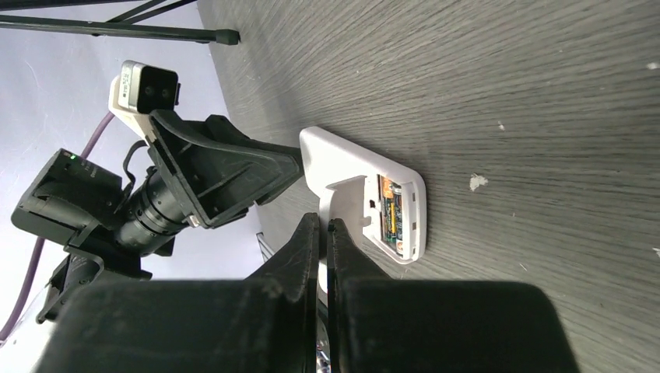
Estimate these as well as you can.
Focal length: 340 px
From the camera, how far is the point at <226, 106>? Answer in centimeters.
I'd say 65.0 centimeters.
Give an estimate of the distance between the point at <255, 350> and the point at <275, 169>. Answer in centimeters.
About 22.5 centimeters apart.
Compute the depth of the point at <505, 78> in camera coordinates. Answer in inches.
Maybe 4.5 inches.
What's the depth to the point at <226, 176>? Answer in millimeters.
Its depth is about 261 millimeters.
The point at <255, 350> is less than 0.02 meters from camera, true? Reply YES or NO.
NO
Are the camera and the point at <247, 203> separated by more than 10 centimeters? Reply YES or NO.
YES
